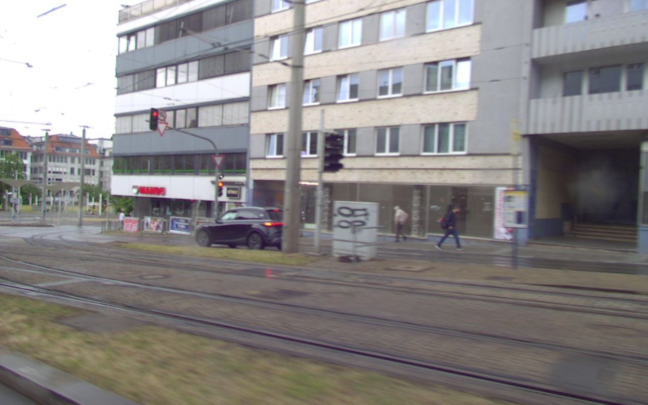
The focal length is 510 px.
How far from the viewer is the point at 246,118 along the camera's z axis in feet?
100.0

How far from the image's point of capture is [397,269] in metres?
12.2

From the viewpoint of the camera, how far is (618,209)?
2593cm

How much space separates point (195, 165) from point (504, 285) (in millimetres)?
33118

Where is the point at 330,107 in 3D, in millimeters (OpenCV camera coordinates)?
(293, -4824, 26652)

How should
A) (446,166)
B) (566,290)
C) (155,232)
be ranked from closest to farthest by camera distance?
(566,290), (446,166), (155,232)

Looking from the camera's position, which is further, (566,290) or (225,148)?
(225,148)

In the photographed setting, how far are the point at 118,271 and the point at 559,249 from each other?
16.1 meters

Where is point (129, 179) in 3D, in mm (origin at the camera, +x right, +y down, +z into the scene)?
(-14877, -1705, 37527)

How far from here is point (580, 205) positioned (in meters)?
26.9

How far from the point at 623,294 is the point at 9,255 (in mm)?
16881

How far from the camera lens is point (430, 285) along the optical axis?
9.69 metres

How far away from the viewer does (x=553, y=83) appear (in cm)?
2141

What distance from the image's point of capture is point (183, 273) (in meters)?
11.3

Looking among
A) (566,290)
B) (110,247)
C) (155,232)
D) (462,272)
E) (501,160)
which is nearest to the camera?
(566,290)

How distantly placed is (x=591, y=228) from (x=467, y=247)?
7.99 m

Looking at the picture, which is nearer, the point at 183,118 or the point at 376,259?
the point at 376,259

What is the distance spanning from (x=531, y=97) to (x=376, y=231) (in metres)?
10.7

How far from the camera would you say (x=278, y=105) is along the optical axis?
29.1 metres

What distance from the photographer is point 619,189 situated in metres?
26.0

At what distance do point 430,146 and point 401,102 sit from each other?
8.08 feet

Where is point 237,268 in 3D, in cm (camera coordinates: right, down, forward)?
(-213, 157, 1236)

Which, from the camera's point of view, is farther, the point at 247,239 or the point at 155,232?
the point at 155,232
